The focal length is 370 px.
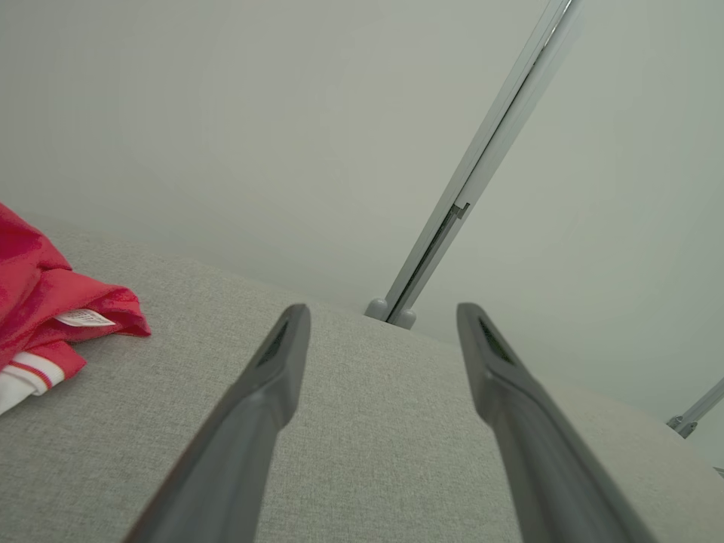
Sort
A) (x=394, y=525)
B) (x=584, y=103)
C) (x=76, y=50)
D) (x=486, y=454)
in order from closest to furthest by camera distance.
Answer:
1. (x=394, y=525)
2. (x=486, y=454)
3. (x=76, y=50)
4. (x=584, y=103)

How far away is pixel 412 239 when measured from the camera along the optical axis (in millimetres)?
753

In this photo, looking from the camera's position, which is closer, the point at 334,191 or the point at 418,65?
the point at 418,65

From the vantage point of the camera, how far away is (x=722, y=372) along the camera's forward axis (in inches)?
38.06

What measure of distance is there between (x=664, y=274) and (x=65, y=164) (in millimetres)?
1230

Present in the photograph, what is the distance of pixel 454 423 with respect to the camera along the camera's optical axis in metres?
0.338

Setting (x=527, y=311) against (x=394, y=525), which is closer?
(x=394, y=525)

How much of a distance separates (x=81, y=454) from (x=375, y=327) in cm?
31.3

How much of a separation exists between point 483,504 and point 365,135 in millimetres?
576

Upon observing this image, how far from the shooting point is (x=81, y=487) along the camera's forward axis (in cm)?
18.4

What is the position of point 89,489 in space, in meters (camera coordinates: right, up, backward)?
(-0.136, -0.109, -0.185)

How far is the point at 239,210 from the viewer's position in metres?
0.702

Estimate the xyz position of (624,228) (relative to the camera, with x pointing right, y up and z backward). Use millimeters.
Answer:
(567, 95, -759)

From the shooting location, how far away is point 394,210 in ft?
2.369

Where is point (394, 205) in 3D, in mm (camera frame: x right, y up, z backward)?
(63, 126, -718)

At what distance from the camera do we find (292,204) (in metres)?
0.704

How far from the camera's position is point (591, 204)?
734 mm

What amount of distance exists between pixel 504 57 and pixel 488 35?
4.5 cm

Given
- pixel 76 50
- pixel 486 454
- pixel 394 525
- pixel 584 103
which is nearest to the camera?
pixel 394 525

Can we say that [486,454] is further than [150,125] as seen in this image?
No

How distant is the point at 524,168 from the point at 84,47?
2.444 feet

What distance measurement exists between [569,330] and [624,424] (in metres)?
0.380

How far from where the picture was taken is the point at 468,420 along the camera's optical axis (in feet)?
1.152
